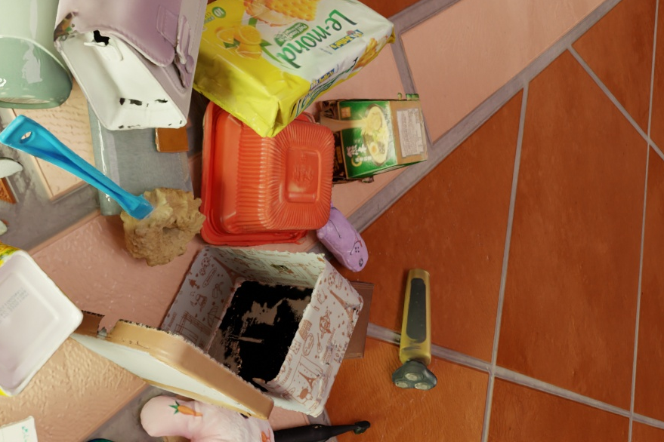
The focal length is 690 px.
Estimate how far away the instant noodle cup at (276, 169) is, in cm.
77.5
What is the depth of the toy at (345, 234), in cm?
88.0
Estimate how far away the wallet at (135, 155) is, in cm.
67.4
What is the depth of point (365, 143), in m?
0.825
